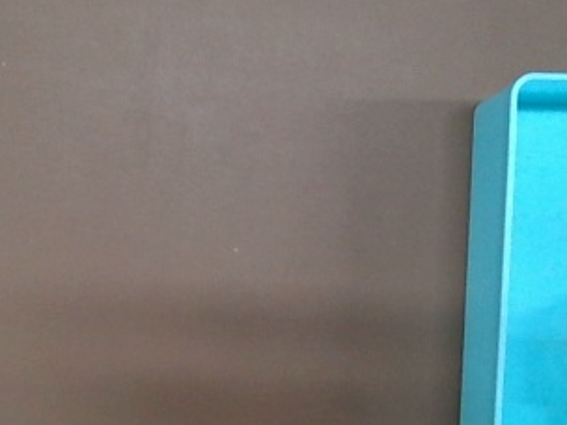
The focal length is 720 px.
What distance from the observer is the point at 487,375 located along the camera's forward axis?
0.525 meters

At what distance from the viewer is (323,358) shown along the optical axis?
1.938ft

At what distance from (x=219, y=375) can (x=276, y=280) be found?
0.092 metres

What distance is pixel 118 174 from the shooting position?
1.865 ft

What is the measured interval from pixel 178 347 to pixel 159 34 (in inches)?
9.88

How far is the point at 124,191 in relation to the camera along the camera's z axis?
570 mm

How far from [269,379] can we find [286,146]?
190mm

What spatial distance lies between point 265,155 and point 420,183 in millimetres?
125

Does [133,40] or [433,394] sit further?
[433,394]

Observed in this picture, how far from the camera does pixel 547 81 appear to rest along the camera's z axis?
1.612 feet

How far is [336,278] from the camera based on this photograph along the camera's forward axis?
0.587m

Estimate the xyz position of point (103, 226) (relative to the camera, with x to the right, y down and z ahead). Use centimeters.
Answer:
(-14.5, 1.1, 57.0)

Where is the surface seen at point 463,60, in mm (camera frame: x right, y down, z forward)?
(139, -119, 583)

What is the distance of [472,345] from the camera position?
1.864ft

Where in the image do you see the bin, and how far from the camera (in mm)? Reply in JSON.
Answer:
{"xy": [482, 340], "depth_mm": 545}

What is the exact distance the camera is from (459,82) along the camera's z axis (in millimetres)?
583
